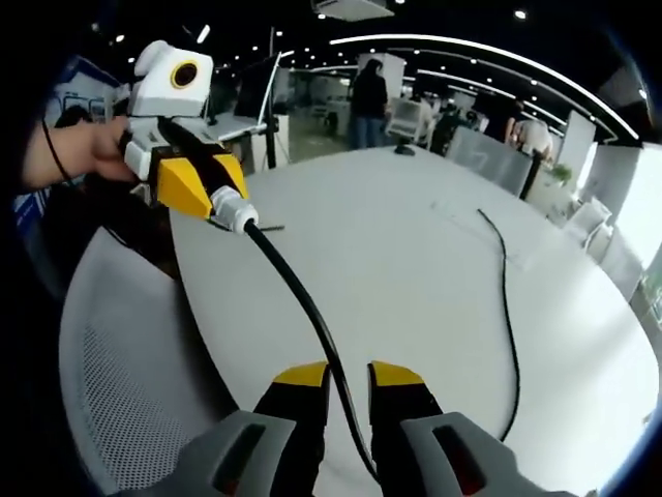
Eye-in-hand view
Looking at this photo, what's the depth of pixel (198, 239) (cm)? 38.1
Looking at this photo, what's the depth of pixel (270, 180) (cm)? 58.8
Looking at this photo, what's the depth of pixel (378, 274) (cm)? 35.2
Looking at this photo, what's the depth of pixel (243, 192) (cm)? 12.9
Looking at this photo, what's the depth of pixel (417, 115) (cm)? 229.5
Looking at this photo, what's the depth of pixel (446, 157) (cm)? 99.2
